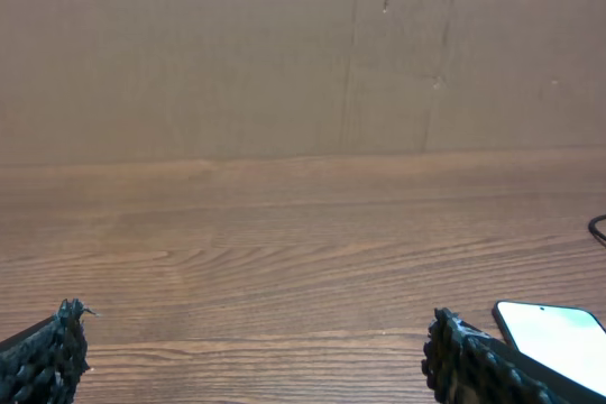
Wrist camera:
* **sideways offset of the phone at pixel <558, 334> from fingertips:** 23.6 cm to the right.
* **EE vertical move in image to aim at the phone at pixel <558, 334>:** Down.
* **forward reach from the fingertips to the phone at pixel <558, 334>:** 14.0 cm.
